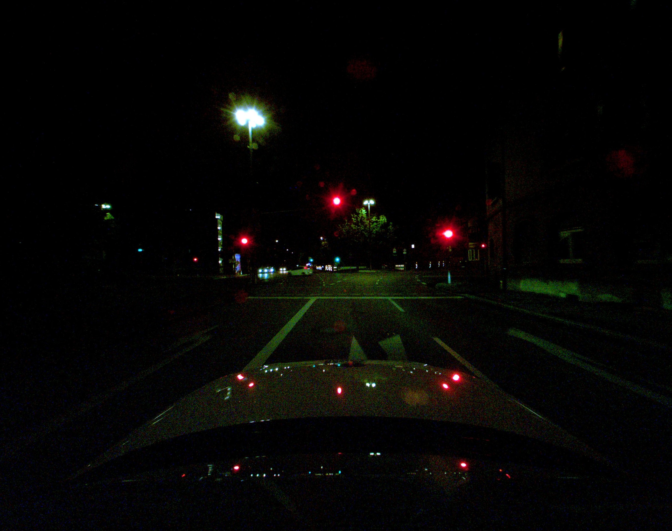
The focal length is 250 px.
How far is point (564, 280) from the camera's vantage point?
28.7 ft

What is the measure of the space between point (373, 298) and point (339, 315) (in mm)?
3915

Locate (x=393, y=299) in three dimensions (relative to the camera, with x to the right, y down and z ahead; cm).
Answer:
(221, 148, 1055)

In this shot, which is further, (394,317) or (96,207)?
(96,207)

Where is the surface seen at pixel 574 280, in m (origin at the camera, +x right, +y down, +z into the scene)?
(7.80, 0.54, 8.39)

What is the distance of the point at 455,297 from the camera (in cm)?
1070

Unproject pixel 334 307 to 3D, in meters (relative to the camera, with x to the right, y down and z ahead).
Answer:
(-0.21, 1.52, 8.84)

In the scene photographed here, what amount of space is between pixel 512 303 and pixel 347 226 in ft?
135

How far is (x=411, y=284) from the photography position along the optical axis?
17.7 meters

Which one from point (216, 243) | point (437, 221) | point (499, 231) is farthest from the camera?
point (216, 243)

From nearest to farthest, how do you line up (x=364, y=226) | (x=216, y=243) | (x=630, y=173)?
(x=630, y=173) → (x=364, y=226) → (x=216, y=243)

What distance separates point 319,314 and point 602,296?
27.9ft

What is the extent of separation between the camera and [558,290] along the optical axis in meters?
9.01

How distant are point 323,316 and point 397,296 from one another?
5.15 meters

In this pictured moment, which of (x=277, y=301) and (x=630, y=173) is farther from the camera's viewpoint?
(x=277, y=301)

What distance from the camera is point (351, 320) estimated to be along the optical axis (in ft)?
22.7

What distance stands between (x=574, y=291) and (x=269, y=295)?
1228cm

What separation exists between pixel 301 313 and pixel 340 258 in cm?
5889

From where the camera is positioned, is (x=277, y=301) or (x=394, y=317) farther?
(x=277, y=301)

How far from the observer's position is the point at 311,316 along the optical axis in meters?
7.45

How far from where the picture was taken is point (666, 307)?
5.94 metres

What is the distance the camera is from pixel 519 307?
7.63m

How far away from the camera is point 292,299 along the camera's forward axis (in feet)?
36.3
